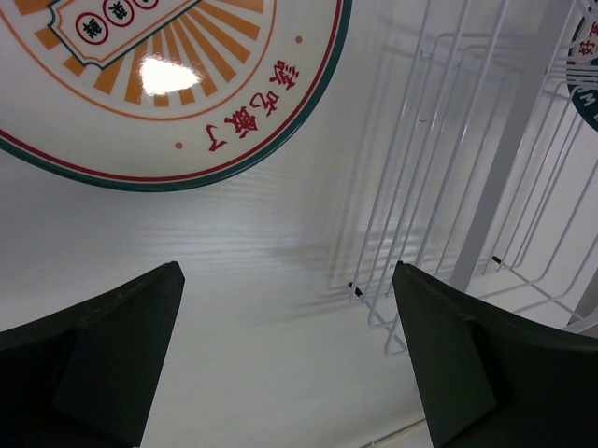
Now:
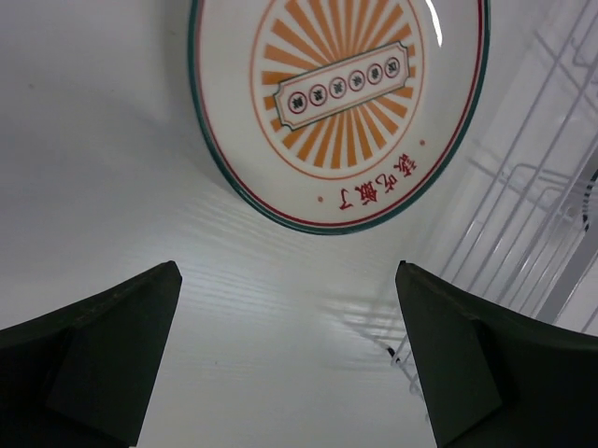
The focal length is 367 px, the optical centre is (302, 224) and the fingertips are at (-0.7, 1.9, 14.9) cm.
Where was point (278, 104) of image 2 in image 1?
[62, 37]
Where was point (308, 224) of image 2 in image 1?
[172, 180]
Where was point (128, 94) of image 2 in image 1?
out of view
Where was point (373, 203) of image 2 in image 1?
[253, 132]
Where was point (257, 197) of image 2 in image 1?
[88, 170]
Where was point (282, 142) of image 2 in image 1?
[95, 87]
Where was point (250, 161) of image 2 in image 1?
[59, 128]
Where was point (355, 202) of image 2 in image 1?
[229, 137]
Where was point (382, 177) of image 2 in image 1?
[258, 98]
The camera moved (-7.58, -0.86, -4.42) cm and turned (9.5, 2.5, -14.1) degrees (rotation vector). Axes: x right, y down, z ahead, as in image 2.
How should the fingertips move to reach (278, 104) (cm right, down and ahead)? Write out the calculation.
In image 1: (62, 37)
Lens distortion: small
Corrected for the turn = (62, 37) rotated by (-9.5, -2.5, 14.1) degrees = (102, 54)
Disparity in x = 102 − 278 = -176 px
Pixels from centre = 102 − 302 = -200 px
Depth = (focal length × move right − pixels from centre × move ahead) / disparity = (367 × (-7.58) − (-200) × (-4.42)) / (-176) = (-2781.86 − 884) / (-176) = -3665.86 / (-176) = 20.8 cm
Right of the camera = (x − centre x) × depth / focal length = (278 − 302) × 20.8 / 367 = -1.4 cm
Down from the camera = (y − centre y) × depth / focal length = (104 − 224) × 20.8 / 367 = -6.8 cm
From the fingertips = (right, down, depth) − fingertips = (-1.4, -6.8, 20.8) − (-0.7, 1.9, 14.9) = (-0.7, -8.7, 5.9) cm
Between the fingers? no
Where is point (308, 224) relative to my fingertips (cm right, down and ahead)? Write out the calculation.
In image 1: (172, 180)
Lens distortion: small
Corrected for the turn = (172, 180) rotated by (-9.5, -2.5, 14.1) degrees = (163, 208)
Disparity in x = 163 − 308 = -145 px
Pixels from centre = 163 − 302 = -139 px
Depth = (focal length × move right − pixels from centre × move ahead) / disparity = (367 × (-7.58) − (-139) × (-4.42)) / (-145) = (-2781.86 − 614.38) / (-145) = -3396.24 / (-145) = 23.4 cm
Right of the camera = (x − centre x) × depth / focal length = (308 − 302) × 23.4 / 367 = 0.4 cm
Down from the camera = (y − centre y) × depth / focal length = (224 − 224) × 23.4 / 367 = 0.0 cm
From the fingertips = (right, down, depth) − fingertips = (0.4, 0.0, 23.4) − (-0.7, 1.9, 14.9) = (1.1, -1.9, 8.5) cm
Between the fingers? no
